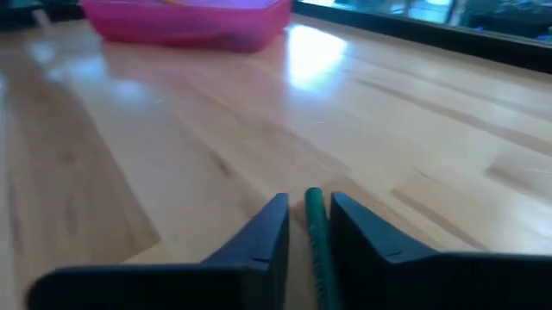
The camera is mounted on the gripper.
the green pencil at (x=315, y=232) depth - 10.4 cm
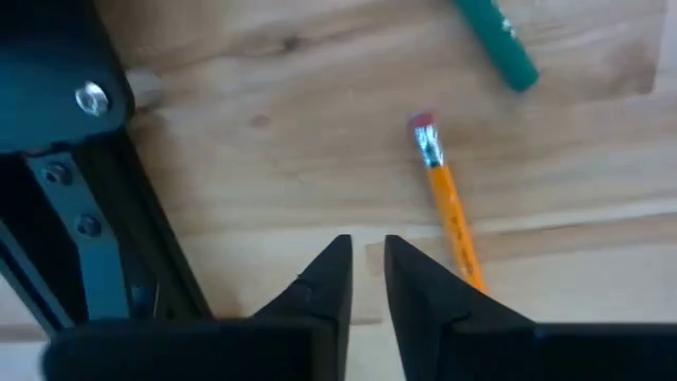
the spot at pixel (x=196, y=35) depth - 11.1 cm
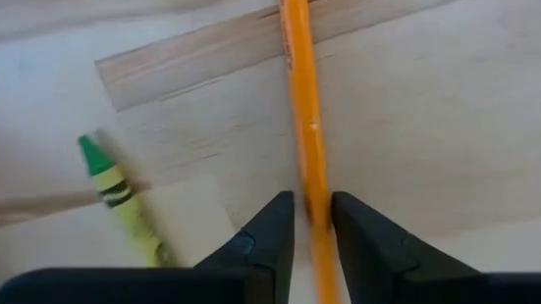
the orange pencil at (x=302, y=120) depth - 8.2 cm
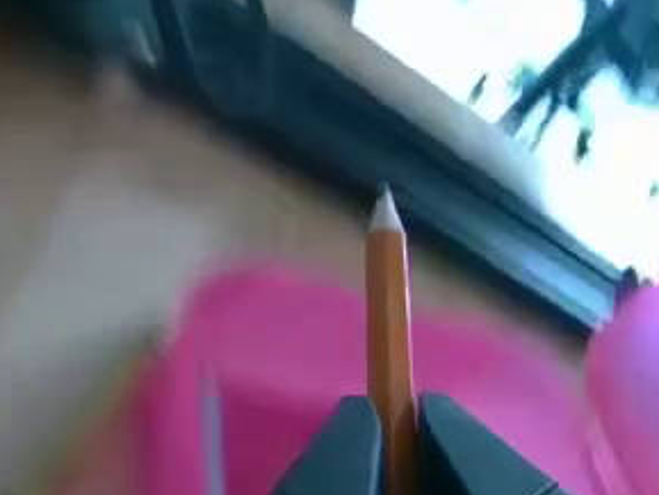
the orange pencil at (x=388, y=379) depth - 10.3 cm
